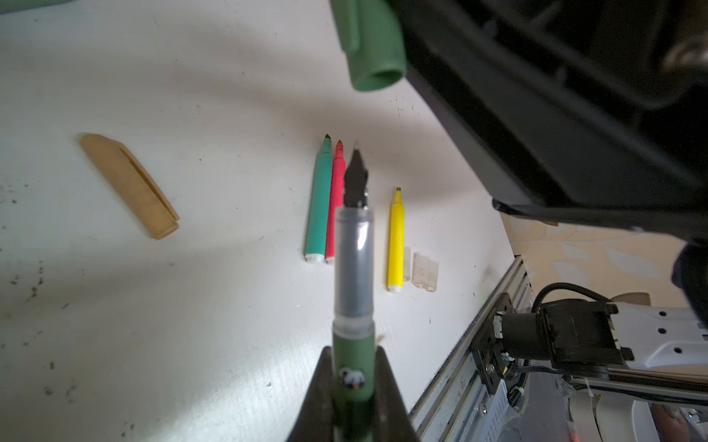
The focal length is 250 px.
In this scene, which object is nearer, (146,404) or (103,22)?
(146,404)

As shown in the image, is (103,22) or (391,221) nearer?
(103,22)

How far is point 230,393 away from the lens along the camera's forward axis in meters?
0.144

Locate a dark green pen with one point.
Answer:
[353,268]

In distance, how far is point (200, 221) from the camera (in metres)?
0.155

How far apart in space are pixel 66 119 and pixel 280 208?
12.0 cm

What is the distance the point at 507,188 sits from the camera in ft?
0.252

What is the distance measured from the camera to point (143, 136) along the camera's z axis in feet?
0.481

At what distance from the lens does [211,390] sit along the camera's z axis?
5.44 inches

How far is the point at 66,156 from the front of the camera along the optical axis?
12.3 centimetres

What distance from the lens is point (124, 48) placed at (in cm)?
15.1

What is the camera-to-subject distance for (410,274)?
0.282 m

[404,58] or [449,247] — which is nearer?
[404,58]

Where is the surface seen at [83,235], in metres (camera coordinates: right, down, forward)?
(-0.131, 0.007, 0.120)

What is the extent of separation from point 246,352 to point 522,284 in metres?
0.639

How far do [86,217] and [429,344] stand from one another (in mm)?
305

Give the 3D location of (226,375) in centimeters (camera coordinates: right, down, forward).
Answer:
(-7.4, 8.5, 14.5)

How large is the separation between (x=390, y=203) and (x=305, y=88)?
15.0 centimetres
